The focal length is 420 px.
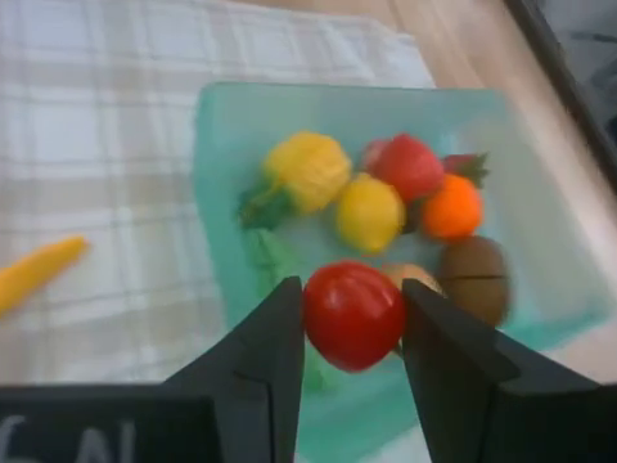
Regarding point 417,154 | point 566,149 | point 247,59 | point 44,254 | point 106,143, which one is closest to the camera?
point 44,254

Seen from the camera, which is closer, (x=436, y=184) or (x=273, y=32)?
(x=436, y=184)

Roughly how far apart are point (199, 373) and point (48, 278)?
0.572ft

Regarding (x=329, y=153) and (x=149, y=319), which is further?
(x=329, y=153)

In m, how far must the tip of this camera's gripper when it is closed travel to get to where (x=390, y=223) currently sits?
0.16

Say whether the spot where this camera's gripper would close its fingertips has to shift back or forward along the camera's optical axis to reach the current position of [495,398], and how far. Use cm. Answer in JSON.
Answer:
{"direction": "back", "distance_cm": 5.1}

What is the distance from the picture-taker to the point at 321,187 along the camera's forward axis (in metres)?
0.25

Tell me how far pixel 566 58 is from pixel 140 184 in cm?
55.9

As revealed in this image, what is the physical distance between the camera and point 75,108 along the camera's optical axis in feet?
0.80

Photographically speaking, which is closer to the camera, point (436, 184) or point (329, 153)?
point (329, 153)

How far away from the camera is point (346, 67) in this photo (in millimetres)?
356

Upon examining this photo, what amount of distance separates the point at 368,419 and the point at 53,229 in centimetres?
20.2

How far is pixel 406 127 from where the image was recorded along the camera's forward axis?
12.52 inches

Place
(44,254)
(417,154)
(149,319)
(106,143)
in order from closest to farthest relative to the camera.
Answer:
(44,254), (149,319), (106,143), (417,154)

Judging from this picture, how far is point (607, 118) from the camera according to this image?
1.701ft

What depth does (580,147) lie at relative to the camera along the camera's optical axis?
1.621 feet

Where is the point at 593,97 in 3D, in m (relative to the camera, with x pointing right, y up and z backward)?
(0.368, 0.174, -0.522)

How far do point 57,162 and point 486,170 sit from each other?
302mm

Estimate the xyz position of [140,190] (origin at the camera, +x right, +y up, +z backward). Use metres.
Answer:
(-0.098, 0.024, -0.245)

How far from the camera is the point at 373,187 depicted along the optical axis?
26.7 cm

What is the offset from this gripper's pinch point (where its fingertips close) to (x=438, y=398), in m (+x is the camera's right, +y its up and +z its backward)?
(0.012, -0.015, 0.028)

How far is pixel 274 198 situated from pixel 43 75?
0.15 m

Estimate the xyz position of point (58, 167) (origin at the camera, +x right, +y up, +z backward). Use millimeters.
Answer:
(-136, 35, -228)

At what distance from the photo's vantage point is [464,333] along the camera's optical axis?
0.233ft

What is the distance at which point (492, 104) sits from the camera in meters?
0.33

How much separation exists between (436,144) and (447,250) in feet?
0.37

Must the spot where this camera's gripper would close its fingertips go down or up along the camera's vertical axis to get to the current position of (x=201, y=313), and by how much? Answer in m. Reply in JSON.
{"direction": "down", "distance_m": 0.027}
